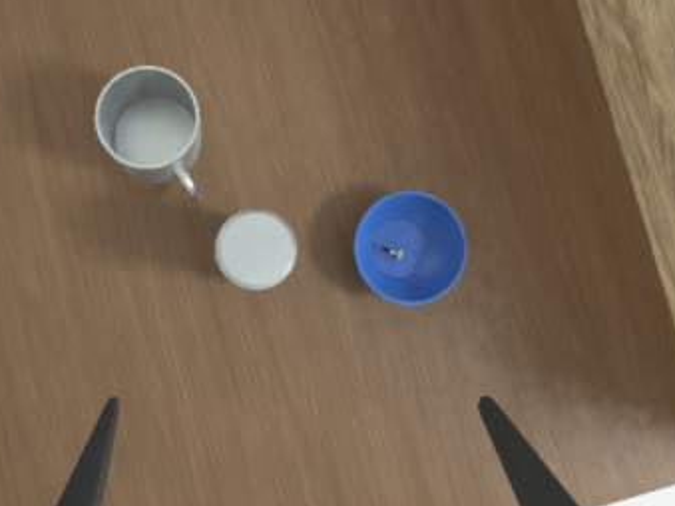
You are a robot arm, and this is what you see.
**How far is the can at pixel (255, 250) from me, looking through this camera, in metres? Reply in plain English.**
The estimated depth of the can at pixel (255, 250) from the camera is 0.426 m.

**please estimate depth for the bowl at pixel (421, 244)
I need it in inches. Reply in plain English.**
The bowl at pixel (421, 244) lies at roughly 23.0 in from the camera.

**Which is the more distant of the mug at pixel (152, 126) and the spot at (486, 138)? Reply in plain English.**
For the mug at pixel (152, 126) versus the spot at (486, 138), the deeper object is the spot at (486, 138).

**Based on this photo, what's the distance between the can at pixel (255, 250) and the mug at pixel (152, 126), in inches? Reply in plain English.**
Straight-line distance, the can at pixel (255, 250) to the mug at pixel (152, 126): 7.9 in.

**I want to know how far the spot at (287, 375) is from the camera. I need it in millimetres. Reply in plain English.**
The spot at (287, 375) has a depth from the camera of 553 mm.

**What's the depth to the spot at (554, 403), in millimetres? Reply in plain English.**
The range from the camera to the spot at (554, 403) is 620 mm.

